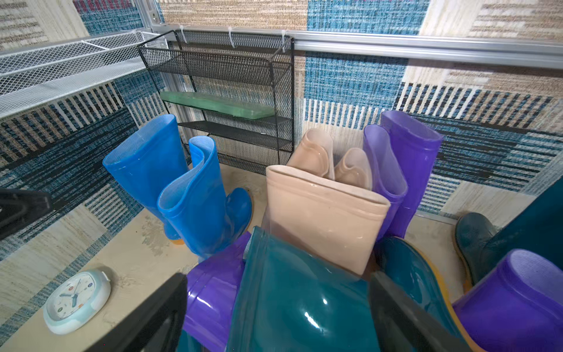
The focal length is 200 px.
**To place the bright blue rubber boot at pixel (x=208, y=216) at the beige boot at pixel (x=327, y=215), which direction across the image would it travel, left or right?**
right

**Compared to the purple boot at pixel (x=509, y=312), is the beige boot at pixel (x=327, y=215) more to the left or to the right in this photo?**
left

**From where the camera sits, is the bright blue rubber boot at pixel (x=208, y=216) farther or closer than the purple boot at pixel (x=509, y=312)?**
farther

